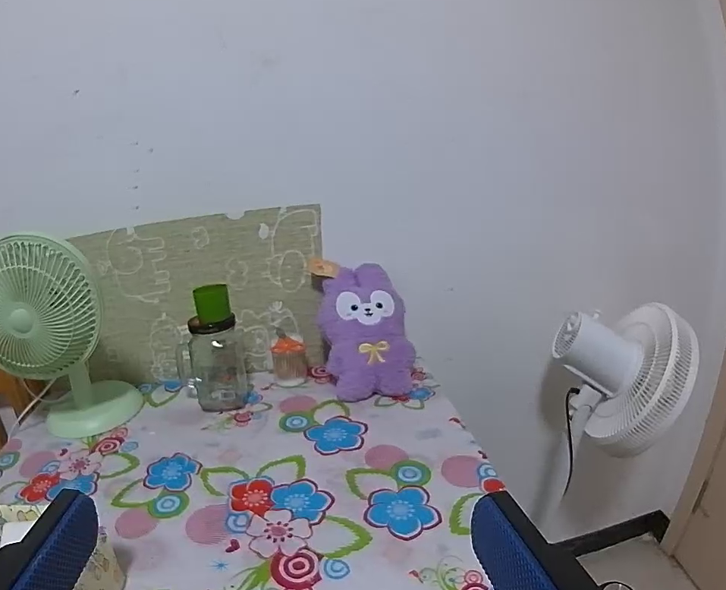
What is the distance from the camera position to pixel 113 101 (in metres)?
0.650

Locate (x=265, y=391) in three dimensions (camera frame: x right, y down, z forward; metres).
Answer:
(-0.155, 0.155, 0.730)

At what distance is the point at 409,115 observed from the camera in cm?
75.0

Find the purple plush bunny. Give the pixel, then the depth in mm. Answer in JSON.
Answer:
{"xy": [366, 332], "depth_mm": 703}

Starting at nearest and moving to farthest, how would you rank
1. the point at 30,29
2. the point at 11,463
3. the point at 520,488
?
the point at 11,463, the point at 30,29, the point at 520,488

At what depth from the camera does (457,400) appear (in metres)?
0.902

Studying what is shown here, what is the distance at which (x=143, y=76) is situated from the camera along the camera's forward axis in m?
0.651

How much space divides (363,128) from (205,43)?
295mm

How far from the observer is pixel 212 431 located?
2.018 ft

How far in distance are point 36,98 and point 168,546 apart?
74.3 centimetres

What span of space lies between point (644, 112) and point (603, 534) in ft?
3.751

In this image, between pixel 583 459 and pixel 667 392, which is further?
pixel 583 459

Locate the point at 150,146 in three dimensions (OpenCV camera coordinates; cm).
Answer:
(-33.5, -25.4, 68.6)

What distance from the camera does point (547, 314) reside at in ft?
2.924

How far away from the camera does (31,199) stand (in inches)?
25.84

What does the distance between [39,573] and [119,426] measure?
0.655 m

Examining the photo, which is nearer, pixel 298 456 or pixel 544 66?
pixel 298 456

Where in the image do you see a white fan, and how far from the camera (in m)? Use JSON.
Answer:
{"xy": [631, 378], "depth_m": 0.721}

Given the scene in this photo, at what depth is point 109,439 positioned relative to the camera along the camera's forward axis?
0.589 metres
